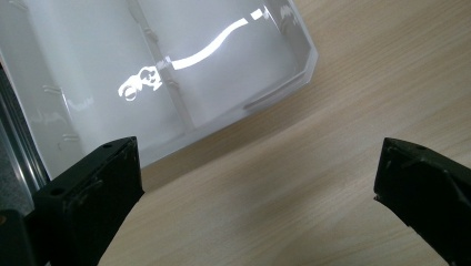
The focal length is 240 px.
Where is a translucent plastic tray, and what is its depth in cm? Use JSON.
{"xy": [152, 69], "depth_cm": 17.0}
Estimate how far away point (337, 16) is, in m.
0.156
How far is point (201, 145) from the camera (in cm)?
16.3
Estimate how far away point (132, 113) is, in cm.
17.0
